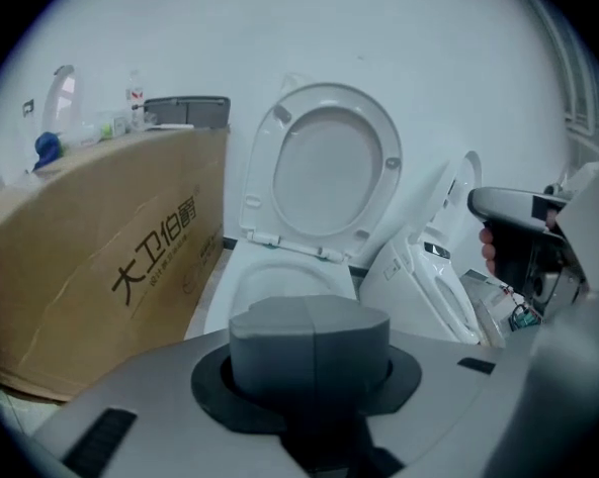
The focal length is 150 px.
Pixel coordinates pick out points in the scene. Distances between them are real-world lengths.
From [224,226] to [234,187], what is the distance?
0.235 metres

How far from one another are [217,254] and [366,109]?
842 millimetres

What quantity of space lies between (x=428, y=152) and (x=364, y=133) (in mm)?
531

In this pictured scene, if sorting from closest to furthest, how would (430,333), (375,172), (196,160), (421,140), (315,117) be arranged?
(315,117)
(375,172)
(196,160)
(430,333)
(421,140)

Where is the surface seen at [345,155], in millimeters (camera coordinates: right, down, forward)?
(104, -193, 318)

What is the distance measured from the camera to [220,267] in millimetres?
768

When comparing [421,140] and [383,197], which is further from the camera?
[421,140]

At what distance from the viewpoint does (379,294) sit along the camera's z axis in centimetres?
72.8

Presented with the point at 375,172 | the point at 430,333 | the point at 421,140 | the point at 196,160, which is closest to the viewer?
the point at 375,172

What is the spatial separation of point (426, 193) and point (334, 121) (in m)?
0.699

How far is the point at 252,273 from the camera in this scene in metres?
0.408

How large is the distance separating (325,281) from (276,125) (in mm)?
425

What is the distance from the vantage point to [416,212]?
28.43 inches

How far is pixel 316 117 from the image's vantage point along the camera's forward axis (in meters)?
0.271

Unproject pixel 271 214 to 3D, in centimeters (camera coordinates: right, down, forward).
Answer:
(-7.0, -6.1, 38.0)

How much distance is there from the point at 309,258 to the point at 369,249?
0.577 meters

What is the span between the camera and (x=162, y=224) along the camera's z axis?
0.300 m

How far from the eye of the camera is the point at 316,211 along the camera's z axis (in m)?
0.384

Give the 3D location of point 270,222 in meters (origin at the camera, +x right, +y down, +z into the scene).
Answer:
(-0.075, -0.042, 0.395)

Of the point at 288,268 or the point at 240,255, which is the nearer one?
the point at 240,255

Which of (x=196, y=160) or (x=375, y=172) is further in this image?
(x=196, y=160)

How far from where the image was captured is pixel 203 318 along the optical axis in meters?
0.540

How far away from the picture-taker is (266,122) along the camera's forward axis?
268 millimetres
